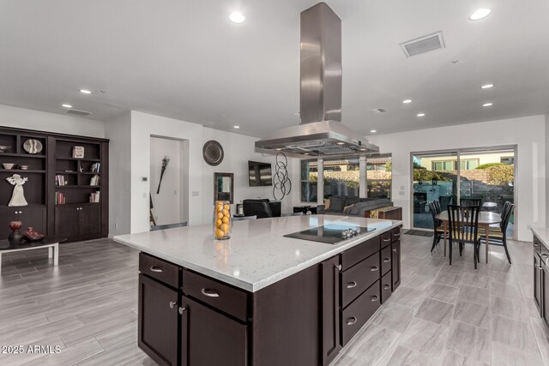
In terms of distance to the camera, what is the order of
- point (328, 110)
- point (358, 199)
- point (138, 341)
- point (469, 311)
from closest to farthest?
point (138, 341) < point (328, 110) < point (469, 311) < point (358, 199)

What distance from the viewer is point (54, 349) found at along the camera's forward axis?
6.66ft

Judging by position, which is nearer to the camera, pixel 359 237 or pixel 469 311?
pixel 359 237

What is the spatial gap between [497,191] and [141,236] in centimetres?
751

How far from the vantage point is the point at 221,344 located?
1280 millimetres

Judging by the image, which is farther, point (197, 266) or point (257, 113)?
point (257, 113)

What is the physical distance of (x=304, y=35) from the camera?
2.30 meters

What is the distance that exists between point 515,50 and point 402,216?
511 centimetres

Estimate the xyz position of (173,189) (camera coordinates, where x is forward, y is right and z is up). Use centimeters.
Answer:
(700, -261, -18)

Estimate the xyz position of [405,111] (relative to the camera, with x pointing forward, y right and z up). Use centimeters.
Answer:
(535, 259, 143)

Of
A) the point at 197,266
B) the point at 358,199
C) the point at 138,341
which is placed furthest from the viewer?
the point at 358,199

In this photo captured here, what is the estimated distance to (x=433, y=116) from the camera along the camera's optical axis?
5730 millimetres

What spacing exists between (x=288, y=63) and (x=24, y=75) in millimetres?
3602

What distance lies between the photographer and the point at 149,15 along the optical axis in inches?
94.3

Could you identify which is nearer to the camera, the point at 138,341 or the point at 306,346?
the point at 306,346

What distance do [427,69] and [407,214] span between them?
4819 mm

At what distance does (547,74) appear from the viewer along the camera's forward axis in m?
3.55

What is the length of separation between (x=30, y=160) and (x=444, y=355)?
7.32 m

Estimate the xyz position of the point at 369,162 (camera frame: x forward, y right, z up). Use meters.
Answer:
(8.32, 2.92, 0.63)

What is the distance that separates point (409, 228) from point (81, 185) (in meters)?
8.10

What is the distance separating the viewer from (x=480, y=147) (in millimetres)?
6332

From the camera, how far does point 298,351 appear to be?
4.76 ft

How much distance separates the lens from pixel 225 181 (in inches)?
296
